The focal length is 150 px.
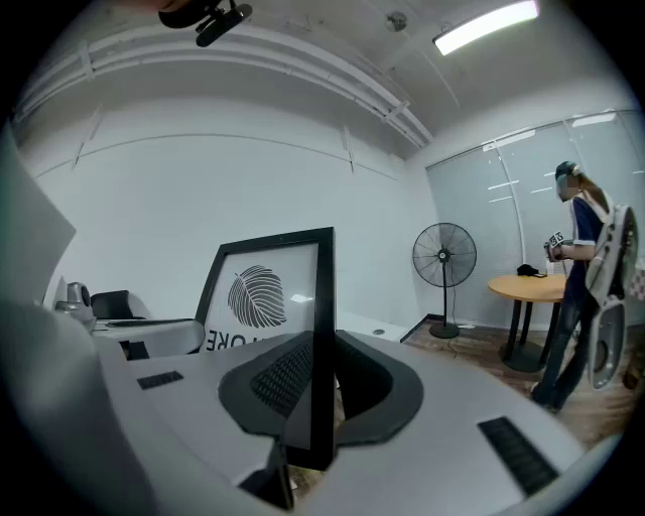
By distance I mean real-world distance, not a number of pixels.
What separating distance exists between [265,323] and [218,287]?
0.067 metres

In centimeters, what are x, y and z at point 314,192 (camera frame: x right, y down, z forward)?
(-7.2, -51.8, 117.4)

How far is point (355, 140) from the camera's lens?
151.6cm

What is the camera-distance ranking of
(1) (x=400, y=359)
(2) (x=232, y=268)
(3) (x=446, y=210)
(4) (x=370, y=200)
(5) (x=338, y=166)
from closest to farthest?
1. (1) (x=400, y=359)
2. (2) (x=232, y=268)
3. (5) (x=338, y=166)
4. (4) (x=370, y=200)
5. (3) (x=446, y=210)

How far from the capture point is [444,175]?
1.680 meters

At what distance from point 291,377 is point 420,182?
271.7 cm

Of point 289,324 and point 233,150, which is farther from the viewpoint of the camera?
point 233,150

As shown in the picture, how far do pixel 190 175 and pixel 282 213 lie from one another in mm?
662

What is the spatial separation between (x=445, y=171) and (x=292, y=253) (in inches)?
103.22

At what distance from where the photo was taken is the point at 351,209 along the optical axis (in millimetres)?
1368

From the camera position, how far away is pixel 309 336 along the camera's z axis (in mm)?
96

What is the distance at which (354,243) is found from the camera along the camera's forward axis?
4.452 feet

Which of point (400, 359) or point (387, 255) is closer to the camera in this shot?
point (400, 359)

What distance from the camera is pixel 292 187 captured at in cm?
107.4

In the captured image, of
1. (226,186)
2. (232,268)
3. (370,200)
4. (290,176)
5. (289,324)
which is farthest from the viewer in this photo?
(370,200)

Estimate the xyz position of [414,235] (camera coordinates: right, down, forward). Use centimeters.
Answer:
(132.2, -31.6, 201.2)

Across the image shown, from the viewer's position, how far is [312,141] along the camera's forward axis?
1196 mm

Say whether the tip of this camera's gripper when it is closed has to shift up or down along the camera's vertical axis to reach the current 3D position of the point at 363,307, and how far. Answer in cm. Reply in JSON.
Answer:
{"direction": "down", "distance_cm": 42.6}

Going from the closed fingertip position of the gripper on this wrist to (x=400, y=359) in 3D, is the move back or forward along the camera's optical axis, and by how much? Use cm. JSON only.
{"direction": "back", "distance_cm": 4.3}

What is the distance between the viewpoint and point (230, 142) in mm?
827

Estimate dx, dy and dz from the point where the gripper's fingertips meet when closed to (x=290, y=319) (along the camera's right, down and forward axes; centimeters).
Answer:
(-2.0, -0.2, 1.0)

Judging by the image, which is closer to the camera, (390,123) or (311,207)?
(311,207)

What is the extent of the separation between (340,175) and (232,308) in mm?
1474

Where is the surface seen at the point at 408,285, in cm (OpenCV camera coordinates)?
(111.2, 37.8, 182.9)

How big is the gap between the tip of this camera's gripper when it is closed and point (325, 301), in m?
0.022

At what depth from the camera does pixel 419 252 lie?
1865mm

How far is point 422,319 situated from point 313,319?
2.607 metres
